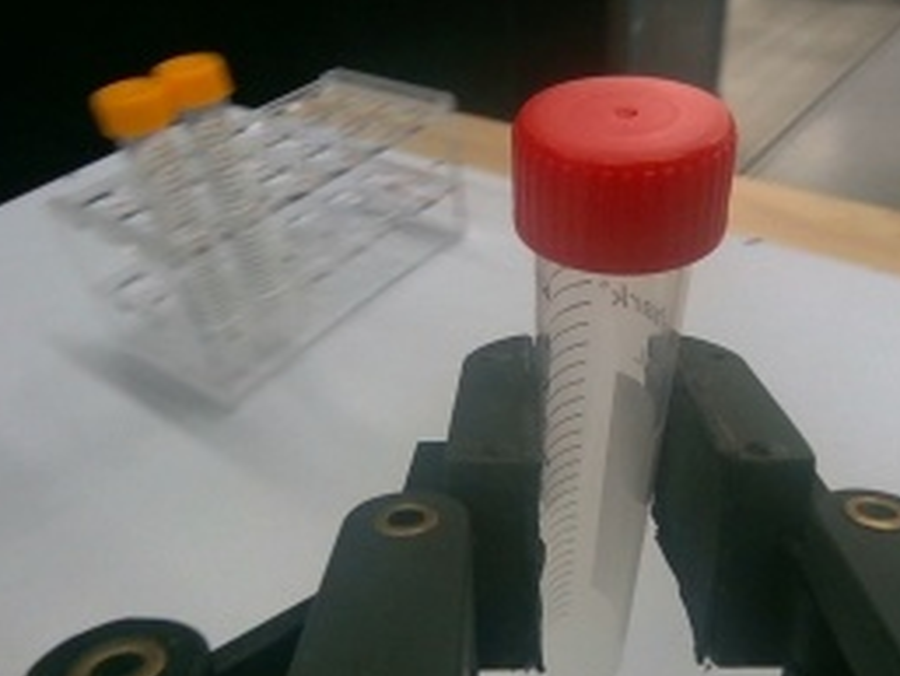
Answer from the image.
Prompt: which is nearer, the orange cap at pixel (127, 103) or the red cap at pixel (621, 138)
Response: red cap

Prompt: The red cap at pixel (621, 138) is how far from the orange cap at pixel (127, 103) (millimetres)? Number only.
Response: 232

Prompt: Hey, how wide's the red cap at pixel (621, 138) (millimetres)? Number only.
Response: 18

